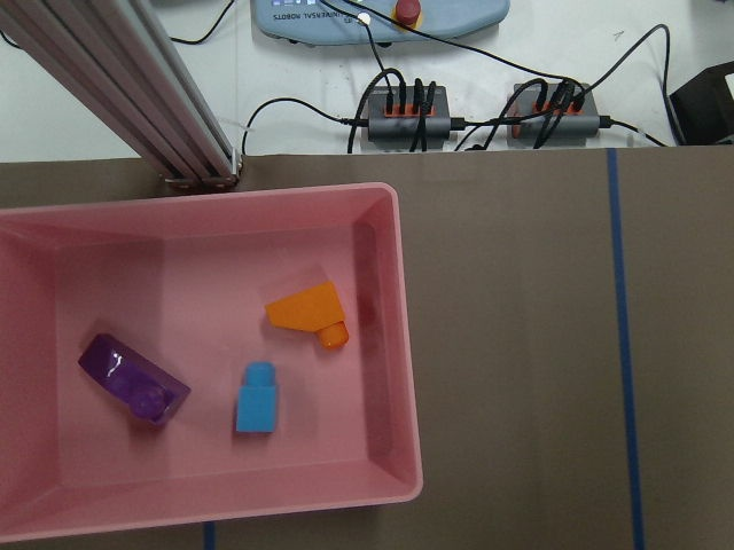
What's the z-distance of the surface at column 598, row 477 from the camera? -> about 50.5 cm
Tell me if the surface at column 116, row 329 is nearer to the camera than 40 cm. -> no
Which is more close to camera, the surface at column 389, row 193 or the surface at column 557, row 415? -> the surface at column 389, row 193
